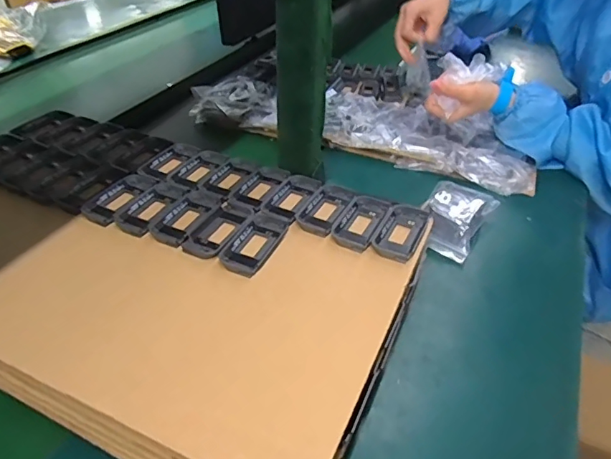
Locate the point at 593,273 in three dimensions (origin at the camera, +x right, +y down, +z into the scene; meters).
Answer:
(0.497, 0.076, 0.816)

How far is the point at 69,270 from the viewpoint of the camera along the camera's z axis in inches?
15.72

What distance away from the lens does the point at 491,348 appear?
448mm

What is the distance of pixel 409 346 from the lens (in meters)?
0.434

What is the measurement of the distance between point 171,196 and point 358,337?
0.801ft

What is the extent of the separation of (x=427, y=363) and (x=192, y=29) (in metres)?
1.077

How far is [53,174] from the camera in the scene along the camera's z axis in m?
0.504

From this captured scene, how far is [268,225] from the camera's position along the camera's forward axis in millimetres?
445

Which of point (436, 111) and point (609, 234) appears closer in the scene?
point (436, 111)

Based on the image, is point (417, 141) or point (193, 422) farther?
point (417, 141)

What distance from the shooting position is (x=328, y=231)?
0.439 m

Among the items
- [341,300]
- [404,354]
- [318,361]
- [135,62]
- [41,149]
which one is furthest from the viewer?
[135,62]

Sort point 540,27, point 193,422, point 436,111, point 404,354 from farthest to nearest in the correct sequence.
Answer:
point 540,27 → point 436,111 → point 404,354 → point 193,422

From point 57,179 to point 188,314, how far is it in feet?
0.791

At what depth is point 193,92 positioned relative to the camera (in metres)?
0.777

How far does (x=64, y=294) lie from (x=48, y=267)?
0.038m

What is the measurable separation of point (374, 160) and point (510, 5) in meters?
0.426

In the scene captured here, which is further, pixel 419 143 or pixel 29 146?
pixel 419 143

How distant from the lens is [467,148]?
667 millimetres

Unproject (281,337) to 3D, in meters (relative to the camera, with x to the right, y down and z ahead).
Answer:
(-0.018, 0.082, 0.358)

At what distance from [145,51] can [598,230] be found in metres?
0.985

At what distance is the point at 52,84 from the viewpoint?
2.997 feet

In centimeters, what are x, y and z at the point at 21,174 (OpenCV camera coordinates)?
(-30.1, -5.8, 50.0)
